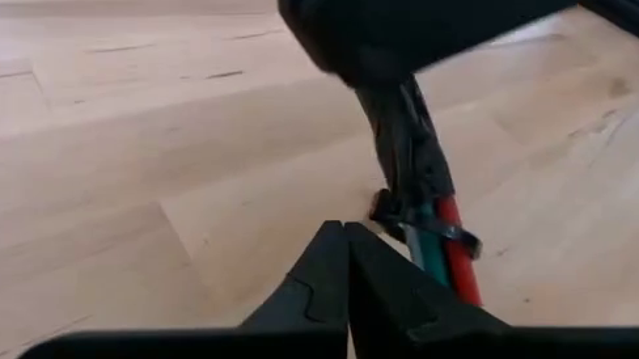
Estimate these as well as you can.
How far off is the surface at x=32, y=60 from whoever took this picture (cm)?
16.5 cm
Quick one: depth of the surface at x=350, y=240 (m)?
0.092 m
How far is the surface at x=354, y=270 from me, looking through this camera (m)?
0.087 m
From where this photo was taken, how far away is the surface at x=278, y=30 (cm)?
24.0 cm
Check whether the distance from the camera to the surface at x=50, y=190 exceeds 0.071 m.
yes
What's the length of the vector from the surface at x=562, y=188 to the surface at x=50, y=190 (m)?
0.226 m
